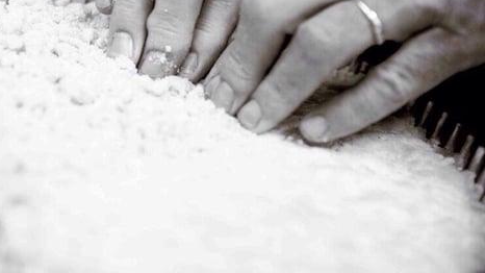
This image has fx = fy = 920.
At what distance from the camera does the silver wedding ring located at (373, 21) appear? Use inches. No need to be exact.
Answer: 14 inches
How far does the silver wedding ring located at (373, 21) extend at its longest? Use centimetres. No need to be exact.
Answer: 2 centimetres
